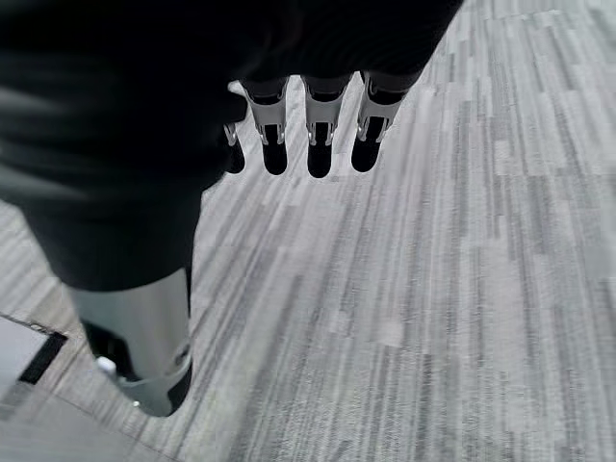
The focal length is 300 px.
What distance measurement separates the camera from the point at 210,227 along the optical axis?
0.911 metres

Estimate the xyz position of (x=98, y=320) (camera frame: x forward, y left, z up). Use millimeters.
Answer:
(70, 45, -17)

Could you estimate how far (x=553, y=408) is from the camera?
42.7 centimetres

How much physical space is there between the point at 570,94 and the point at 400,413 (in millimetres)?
899

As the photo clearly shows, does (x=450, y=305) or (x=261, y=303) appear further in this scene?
(x=261, y=303)

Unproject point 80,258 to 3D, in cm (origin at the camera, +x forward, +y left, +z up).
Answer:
(6.3, 4.4, -0.2)

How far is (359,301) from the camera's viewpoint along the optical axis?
614mm

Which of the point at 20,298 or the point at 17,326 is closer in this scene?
the point at 17,326

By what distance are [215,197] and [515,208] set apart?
2.668ft

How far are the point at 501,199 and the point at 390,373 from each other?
452mm

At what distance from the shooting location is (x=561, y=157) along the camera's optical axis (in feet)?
2.199

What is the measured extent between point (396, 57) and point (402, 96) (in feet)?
0.132

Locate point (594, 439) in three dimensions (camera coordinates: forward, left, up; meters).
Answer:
(0.393, -0.408, -0.260)

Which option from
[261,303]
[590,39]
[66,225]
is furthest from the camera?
[590,39]

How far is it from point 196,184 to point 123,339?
0.137ft

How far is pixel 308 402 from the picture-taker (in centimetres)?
53.0

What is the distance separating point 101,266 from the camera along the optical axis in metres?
0.064

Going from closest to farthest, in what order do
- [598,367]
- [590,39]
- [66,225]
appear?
[66,225]
[598,367]
[590,39]

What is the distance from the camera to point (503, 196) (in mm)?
658

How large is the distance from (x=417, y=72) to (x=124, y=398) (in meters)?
0.786

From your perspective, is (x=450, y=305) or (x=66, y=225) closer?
(x=66, y=225)

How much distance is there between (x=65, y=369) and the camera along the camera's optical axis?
0.754 metres

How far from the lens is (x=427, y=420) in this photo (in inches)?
18.23
